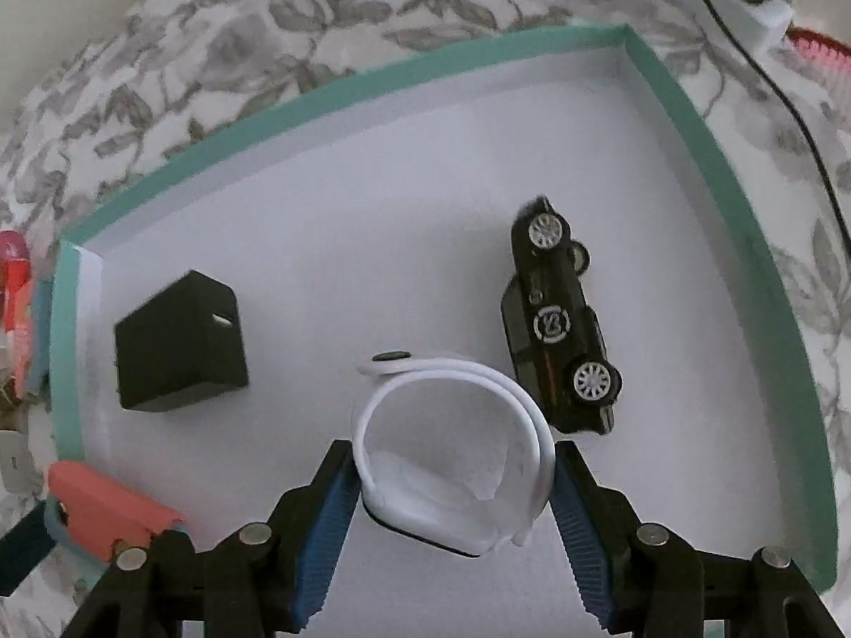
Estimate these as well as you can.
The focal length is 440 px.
From the camera's view, to reach the white watch at (406, 497), which way must the black toy car at (553, 332) travel horizontally?
Left.
To land on the white watch at (406, 497), should the black toy car at (553, 332) move up or down on screen?
Down.
